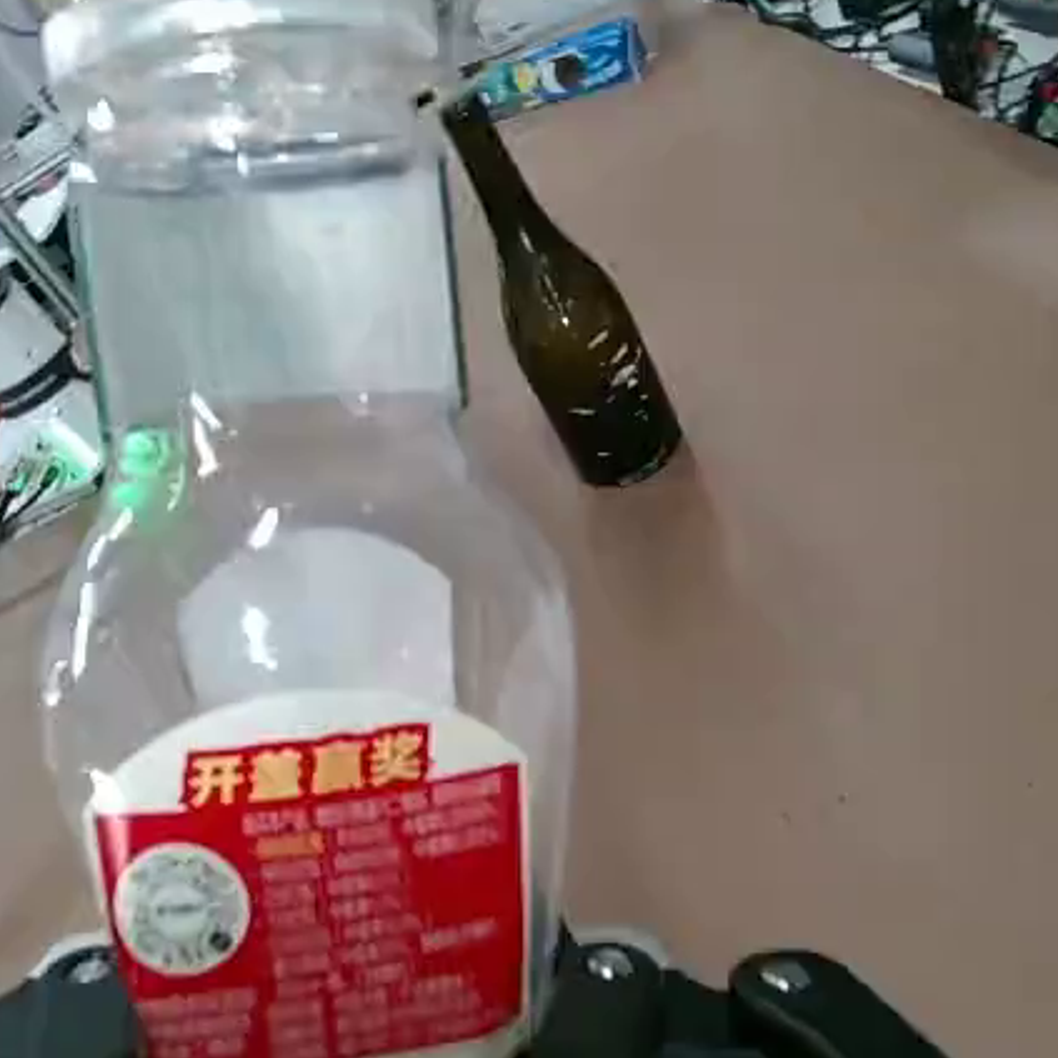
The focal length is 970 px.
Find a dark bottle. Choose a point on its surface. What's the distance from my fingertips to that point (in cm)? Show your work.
Where the fingertips would meet: pixel (367, 866), depth: about 15.6 cm
Dark bottle: pixel (586, 366), depth: about 66.3 cm
Forward = object depth - fingertip depth = 66.3 - 15.6 = 50.7 cm
Right of the fingertips: about 12.2 cm
Down from the fingertips: about -16.5 cm
Straight-line distance = sqrt(forward^2 + right^2 + down^2) = sqrt(50.7^2 + 12.2^2 + (-16.5)^2) = 54.7 cm
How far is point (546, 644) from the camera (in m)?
0.11
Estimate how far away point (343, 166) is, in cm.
10.3
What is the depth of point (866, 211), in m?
0.82
